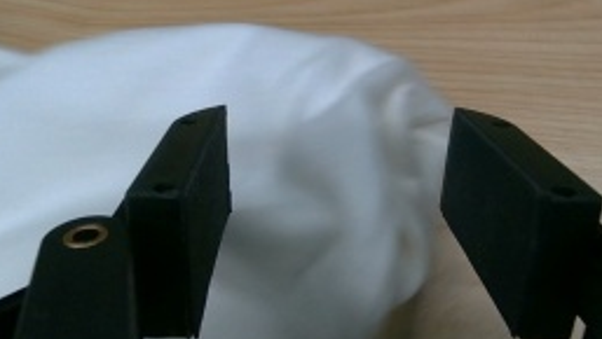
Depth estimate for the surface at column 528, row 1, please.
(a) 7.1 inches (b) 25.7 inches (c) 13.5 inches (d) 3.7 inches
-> (a) 7.1 inches
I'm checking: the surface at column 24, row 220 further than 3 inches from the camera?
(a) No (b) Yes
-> (b) Yes
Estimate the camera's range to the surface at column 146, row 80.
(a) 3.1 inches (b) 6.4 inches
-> (b) 6.4 inches
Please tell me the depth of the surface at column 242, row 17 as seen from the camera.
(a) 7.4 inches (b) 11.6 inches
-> (a) 7.4 inches
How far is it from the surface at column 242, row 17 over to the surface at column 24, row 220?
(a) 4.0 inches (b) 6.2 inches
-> (a) 4.0 inches
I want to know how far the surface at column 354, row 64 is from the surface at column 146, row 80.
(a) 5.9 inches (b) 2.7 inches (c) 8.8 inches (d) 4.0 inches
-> (b) 2.7 inches
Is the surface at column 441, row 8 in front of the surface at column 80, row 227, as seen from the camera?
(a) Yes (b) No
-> (b) No
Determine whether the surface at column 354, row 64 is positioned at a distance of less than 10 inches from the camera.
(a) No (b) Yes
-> (b) Yes
